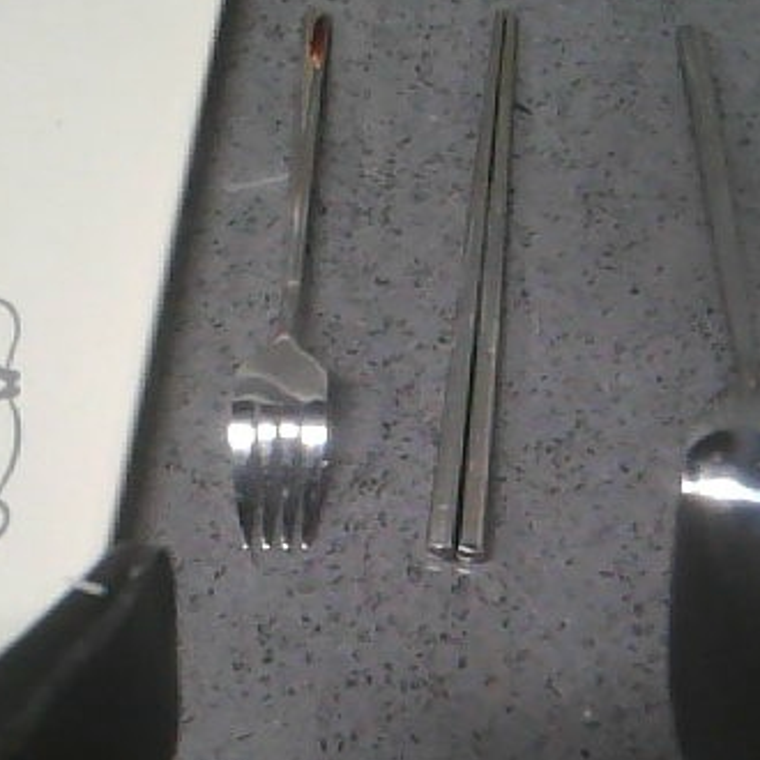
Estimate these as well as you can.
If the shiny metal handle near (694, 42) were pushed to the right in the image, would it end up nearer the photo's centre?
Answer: no
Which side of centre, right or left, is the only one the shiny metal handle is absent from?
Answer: left
